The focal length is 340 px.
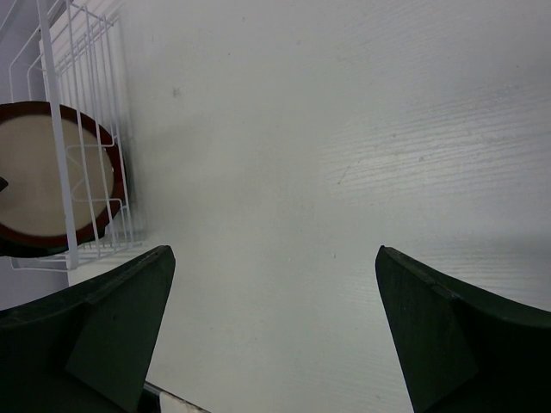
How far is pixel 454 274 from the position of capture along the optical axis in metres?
0.25

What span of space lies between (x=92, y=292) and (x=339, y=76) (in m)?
0.27

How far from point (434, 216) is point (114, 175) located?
0.46 m

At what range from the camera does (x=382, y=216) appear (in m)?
0.28

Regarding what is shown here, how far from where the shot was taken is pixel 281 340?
0.37 metres

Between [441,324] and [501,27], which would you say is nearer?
[441,324]

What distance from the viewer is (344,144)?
300 millimetres

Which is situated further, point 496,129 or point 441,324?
point 496,129

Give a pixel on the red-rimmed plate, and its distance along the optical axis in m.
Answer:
[52,181], 0.487 m

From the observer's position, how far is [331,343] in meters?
0.33

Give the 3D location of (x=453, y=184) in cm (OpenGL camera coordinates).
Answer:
(13.3, 1.5, -24.7)

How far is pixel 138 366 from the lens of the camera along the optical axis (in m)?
0.11

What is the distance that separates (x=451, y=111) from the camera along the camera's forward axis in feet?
0.80

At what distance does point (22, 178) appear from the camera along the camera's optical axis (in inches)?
18.41

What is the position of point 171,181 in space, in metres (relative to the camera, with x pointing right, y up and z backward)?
(-0.140, 0.032, -0.473)

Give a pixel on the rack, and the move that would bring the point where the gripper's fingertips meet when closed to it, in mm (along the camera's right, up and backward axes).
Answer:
(82, 86), offset (-356, 243, -479)

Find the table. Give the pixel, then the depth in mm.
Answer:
[275,249], 361 mm

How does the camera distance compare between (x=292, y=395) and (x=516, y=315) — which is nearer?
(x=516, y=315)

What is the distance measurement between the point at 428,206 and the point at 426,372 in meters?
0.18

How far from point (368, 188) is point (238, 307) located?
21.9cm
